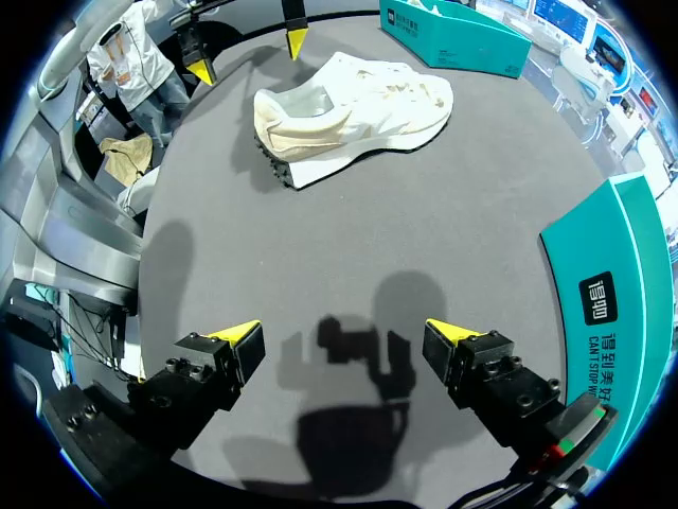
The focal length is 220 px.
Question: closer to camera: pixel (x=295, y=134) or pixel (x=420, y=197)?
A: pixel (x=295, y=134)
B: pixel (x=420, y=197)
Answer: A

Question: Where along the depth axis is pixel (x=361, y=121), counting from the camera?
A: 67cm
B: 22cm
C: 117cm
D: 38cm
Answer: B

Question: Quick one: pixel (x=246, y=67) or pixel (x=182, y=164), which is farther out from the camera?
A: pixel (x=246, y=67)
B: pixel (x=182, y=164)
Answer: A

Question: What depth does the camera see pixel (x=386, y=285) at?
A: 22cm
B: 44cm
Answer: A

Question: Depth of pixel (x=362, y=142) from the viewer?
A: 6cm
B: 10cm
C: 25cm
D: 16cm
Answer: C

